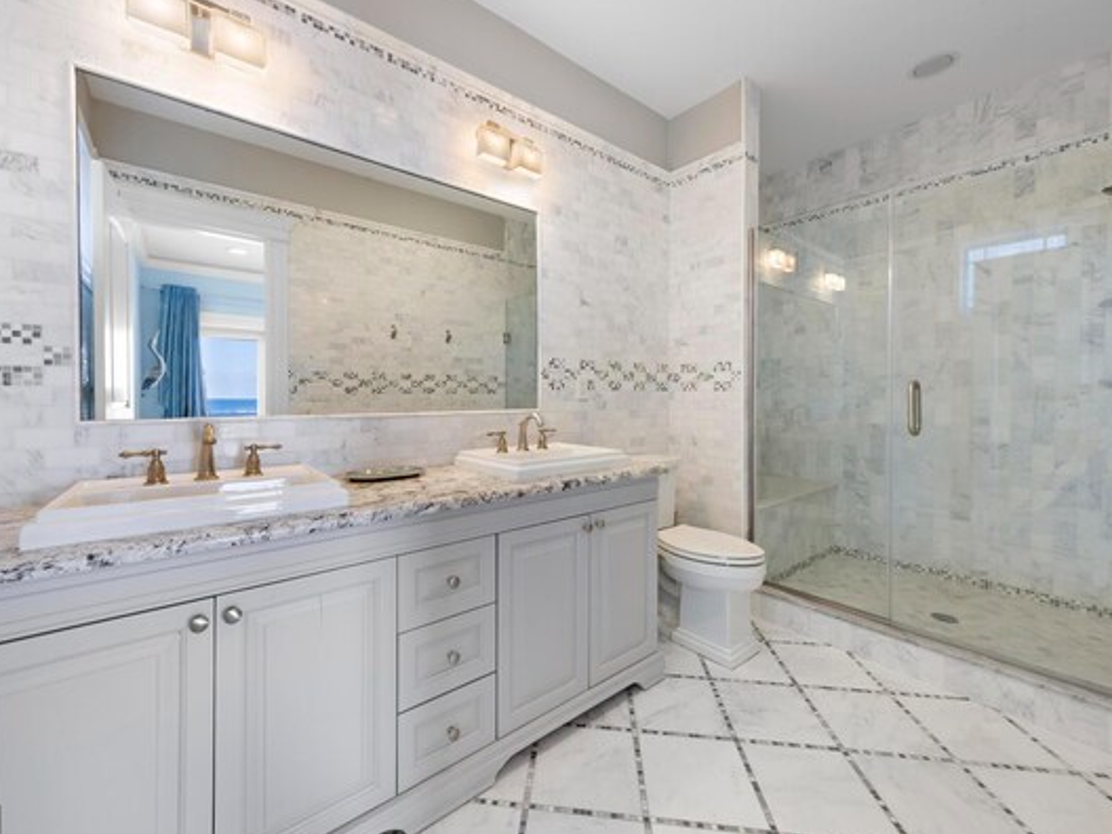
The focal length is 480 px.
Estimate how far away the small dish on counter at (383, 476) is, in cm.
158.4
